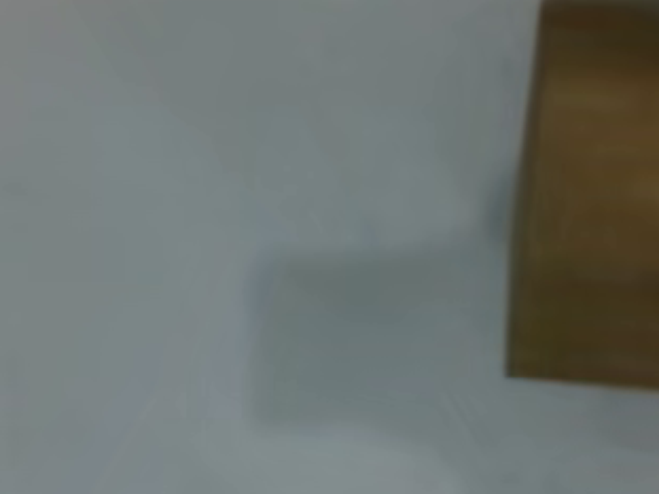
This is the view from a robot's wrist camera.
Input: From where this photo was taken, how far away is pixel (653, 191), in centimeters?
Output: 13.0 cm, roughly.
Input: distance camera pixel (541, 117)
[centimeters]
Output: Around 12.9 cm.
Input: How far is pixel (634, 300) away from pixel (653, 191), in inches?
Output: Just about 0.4 in.
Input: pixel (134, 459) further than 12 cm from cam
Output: Yep.
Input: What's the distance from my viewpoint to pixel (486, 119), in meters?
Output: It's 0.157 m away.
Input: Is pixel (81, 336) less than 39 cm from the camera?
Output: Yep.
